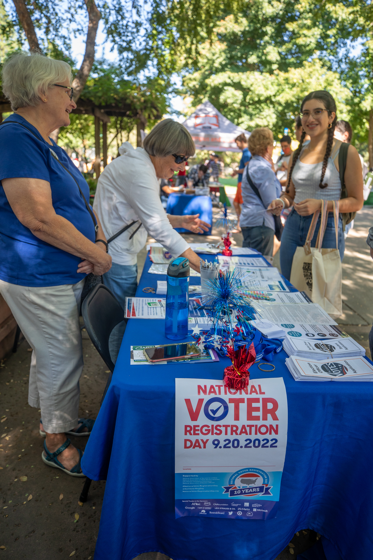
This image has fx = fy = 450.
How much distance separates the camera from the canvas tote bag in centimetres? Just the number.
206

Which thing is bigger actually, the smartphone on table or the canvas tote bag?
canvas tote bag

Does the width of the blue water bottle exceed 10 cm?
No

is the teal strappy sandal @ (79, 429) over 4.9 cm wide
Yes

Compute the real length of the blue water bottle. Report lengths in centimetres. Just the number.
26

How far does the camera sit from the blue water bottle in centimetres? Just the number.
139

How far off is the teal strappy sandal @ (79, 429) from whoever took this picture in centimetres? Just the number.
197

